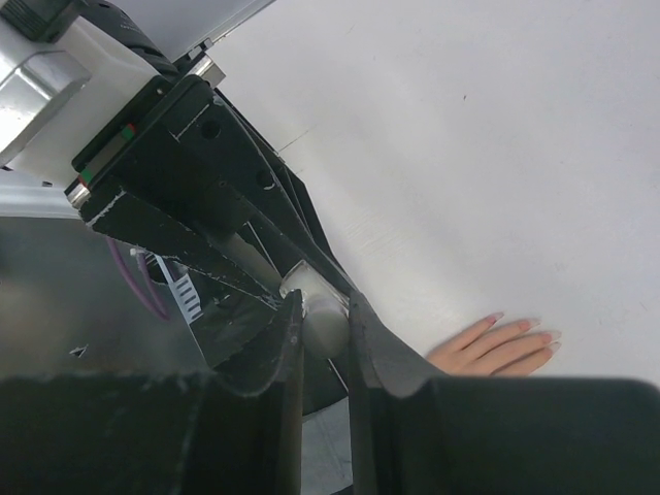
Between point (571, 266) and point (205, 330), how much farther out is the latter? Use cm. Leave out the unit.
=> 6.4
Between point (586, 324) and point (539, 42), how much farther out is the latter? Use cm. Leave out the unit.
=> 7.2
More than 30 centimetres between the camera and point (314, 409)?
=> Yes
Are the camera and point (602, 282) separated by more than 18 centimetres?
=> Yes
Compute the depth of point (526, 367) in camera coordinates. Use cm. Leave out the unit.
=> 39.8
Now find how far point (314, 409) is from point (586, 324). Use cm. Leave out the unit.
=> 30.1
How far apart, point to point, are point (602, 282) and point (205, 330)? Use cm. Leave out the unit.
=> 44.7
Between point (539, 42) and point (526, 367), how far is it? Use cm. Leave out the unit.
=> 38.3
